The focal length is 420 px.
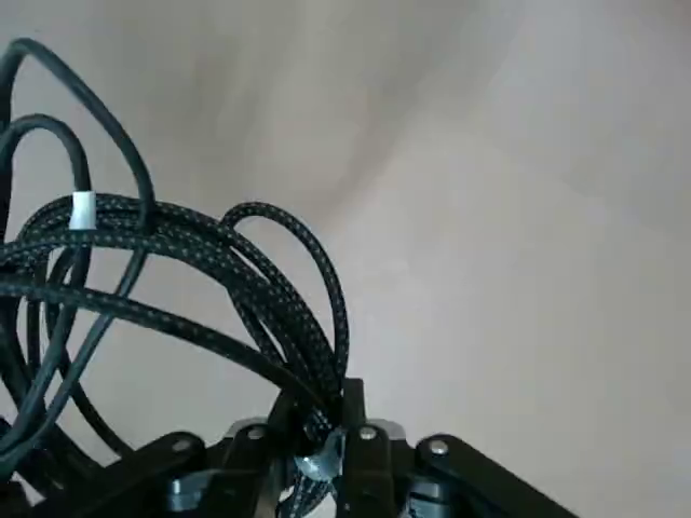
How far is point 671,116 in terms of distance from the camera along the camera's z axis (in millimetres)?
282

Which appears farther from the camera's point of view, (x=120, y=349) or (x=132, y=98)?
(x=120, y=349)

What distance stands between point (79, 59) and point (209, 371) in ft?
0.924

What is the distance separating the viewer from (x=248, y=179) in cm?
33.4

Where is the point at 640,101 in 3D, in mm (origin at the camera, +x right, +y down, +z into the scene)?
(199, -111, 282)

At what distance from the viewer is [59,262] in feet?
0.441

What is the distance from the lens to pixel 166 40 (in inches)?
12.15

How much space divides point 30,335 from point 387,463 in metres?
0.158

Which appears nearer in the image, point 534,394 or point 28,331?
point 28,331

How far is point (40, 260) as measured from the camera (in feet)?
0.400

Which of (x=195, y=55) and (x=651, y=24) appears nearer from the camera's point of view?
(x=651, y=24)

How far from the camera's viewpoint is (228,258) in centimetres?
12.6

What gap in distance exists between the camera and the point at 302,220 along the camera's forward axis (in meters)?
0.340

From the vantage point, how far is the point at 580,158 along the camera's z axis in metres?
0.299

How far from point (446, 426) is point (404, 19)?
1.105ft

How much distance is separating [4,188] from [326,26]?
0.224 meters

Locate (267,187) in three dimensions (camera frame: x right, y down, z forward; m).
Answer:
(-0.064, -0.062, 0.334)
